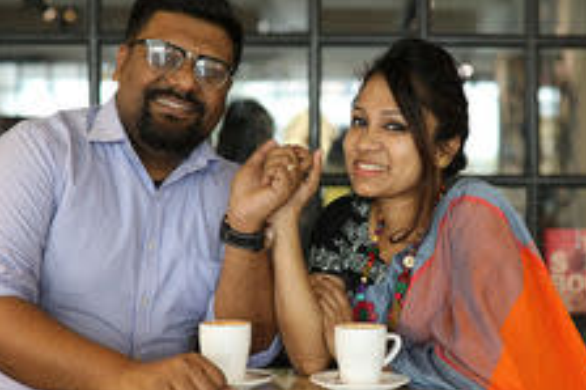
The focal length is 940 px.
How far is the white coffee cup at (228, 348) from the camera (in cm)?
155.7
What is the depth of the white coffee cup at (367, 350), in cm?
154.4
